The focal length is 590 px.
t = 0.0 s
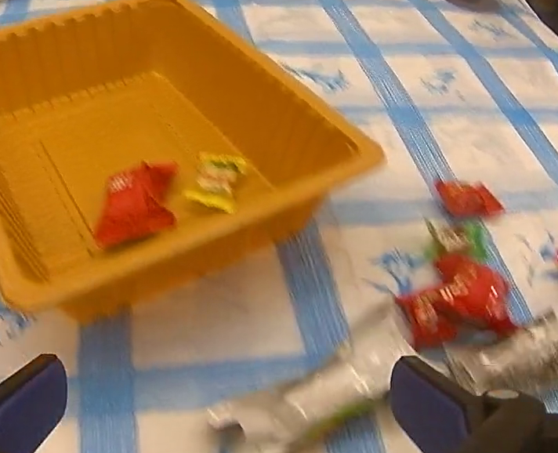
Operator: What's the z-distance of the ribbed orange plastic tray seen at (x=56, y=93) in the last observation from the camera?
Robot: 43.7cm
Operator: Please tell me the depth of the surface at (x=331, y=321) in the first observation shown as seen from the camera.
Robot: 31.9cm
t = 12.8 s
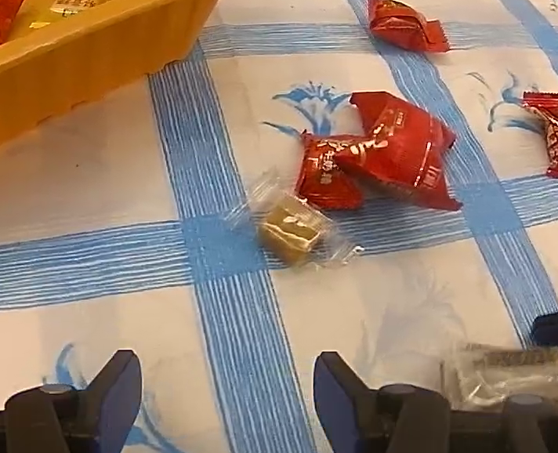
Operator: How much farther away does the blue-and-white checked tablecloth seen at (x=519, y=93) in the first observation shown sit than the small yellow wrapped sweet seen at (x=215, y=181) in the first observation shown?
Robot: 15.3cm
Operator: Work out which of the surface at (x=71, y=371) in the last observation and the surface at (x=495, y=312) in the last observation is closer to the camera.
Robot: the surface at (x=71, y=371) in the last observation
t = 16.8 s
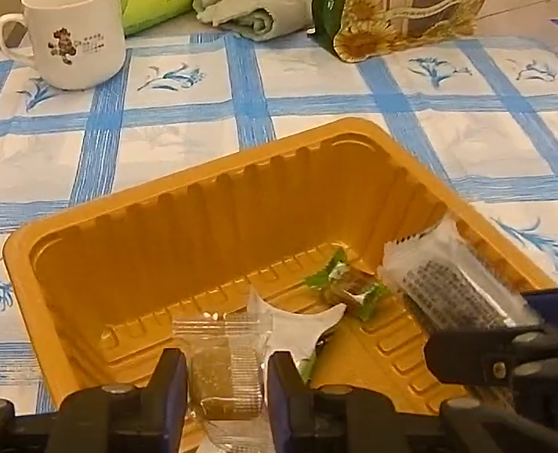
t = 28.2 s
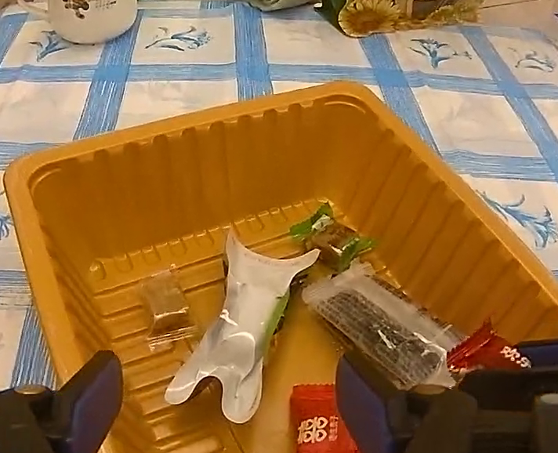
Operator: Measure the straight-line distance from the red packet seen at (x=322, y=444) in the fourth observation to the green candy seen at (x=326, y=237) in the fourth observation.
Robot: 12.7cm
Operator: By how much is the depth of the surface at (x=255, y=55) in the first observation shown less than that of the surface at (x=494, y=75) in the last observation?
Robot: 11.3cm
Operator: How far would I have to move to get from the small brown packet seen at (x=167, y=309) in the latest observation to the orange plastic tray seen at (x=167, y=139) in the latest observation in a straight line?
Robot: 8.8cm
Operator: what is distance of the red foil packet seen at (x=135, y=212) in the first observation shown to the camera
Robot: 33.0cm
